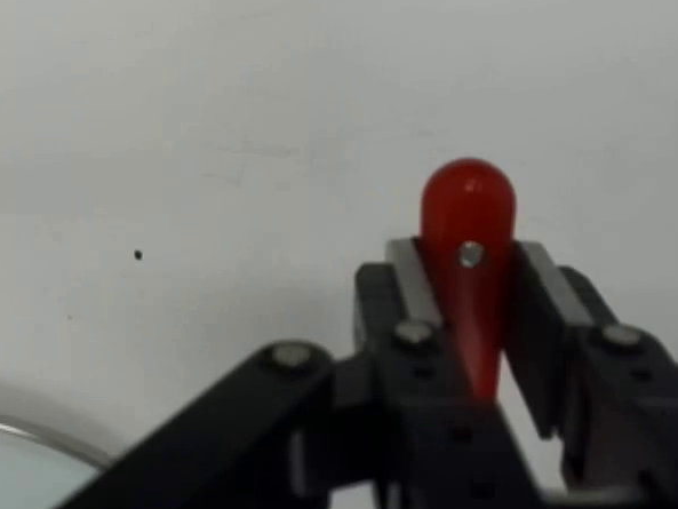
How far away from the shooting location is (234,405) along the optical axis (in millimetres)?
112

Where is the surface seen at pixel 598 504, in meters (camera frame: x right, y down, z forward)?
(0.030, 0.029, 0.099)

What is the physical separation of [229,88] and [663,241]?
15.3 cm

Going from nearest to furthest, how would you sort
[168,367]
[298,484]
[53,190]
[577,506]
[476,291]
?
1. [577,506]
2. [298,484]
3. [476,291]
4. [53,190]
5. [168,367]

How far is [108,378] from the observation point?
0.266 metres

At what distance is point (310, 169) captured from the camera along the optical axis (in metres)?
0.257

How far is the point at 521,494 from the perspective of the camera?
91 millimetres

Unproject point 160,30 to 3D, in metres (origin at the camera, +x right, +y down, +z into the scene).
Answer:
(-0.052, -0.065, 0.238)

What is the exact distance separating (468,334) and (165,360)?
13.4 centimetres

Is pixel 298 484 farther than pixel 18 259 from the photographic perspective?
No

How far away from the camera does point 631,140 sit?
272mm

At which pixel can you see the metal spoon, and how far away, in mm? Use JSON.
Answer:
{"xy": [468, 211], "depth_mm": 158}

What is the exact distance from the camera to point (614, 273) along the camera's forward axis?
0.286m

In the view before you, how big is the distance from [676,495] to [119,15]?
0.197m

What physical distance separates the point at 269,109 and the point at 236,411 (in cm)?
15.3

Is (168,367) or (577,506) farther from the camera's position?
(168,367)

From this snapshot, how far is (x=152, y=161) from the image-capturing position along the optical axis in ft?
0.815

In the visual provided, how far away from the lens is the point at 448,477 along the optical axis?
94mm
